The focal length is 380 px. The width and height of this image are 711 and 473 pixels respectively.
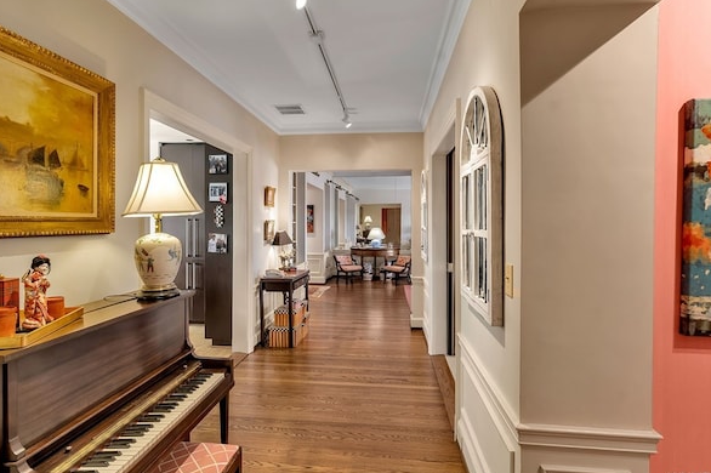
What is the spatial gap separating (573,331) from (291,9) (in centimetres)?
244

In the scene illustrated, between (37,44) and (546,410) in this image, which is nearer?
(546,410)

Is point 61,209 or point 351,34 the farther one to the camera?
point 351,34

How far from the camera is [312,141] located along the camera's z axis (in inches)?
213

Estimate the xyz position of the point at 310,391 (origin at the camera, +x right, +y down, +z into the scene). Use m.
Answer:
(-0.41, 1.40, 3.41)

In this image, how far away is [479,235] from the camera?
1.87 meters

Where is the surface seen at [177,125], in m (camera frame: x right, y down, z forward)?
(-1.39, -0.87, 2.93)

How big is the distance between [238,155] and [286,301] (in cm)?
195

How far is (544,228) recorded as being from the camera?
138 centimetres

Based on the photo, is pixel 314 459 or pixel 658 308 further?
pixel 314 459

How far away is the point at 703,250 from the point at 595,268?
1.49 ft

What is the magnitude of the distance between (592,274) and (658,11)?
3.21 ft

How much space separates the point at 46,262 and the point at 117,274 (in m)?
0.85

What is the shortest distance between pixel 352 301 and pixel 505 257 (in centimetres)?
606

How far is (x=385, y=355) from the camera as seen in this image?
14.2 feet

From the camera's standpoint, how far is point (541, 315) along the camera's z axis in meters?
1.38

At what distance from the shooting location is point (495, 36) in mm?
1701

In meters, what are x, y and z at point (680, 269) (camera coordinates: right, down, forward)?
(1.25, 0.13, 1.46)

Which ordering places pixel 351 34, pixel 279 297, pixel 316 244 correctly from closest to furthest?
pixel 351 34 < pixel 279 297 < pixel 316 244

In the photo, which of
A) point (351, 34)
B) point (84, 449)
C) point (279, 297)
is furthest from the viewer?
point (279, 297)

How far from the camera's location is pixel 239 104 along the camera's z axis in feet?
13.2

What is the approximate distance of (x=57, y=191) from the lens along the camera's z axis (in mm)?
1788

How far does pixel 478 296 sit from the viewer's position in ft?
6.28
